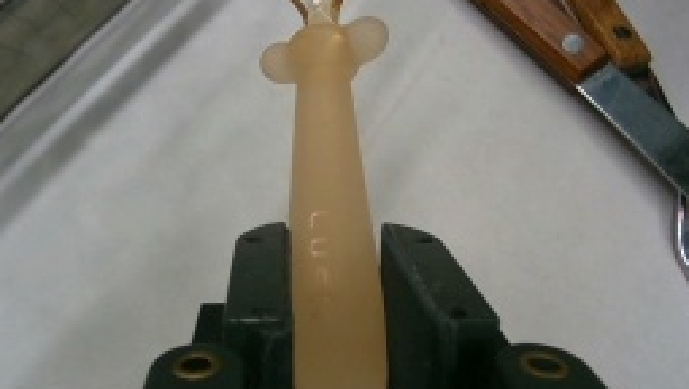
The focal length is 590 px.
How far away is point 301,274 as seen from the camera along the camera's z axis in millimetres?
85

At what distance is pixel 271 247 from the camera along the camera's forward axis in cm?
8.8

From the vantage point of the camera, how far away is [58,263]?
0.14m

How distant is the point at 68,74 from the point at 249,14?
0.196ft

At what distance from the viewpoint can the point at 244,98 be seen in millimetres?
176

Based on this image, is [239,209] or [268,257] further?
[239,209]

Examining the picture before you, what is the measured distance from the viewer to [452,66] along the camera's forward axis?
19.4 centimetres

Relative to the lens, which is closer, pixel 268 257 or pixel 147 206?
pixel 268 257

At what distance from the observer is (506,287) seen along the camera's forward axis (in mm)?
161

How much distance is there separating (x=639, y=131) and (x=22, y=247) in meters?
0.17

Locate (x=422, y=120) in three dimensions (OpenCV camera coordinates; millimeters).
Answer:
(23, -22, 182)

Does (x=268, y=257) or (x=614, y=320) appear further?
(x=614, y=320)

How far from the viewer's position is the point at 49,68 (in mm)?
164

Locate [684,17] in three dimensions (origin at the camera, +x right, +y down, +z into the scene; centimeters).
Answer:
(11.7, -6.1, 21.8)

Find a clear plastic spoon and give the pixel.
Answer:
[328,220]

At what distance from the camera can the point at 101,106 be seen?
0.548 ft

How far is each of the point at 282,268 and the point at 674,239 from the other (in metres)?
0.14

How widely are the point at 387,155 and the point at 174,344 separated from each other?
8.0cm
